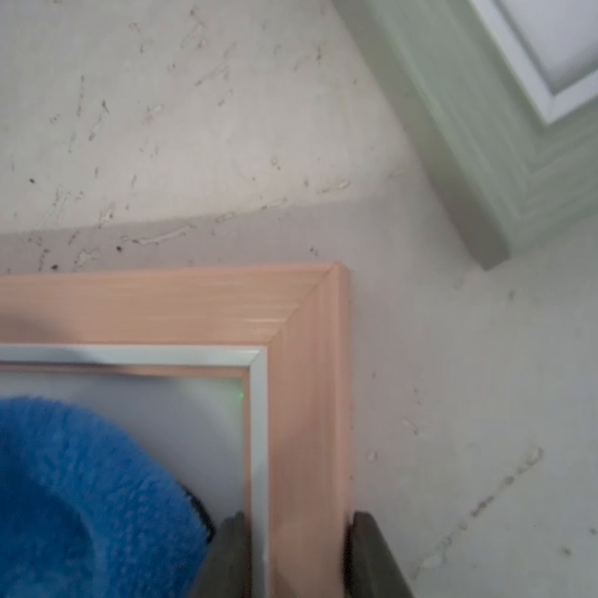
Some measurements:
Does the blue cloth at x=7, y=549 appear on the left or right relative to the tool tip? I'd say left.
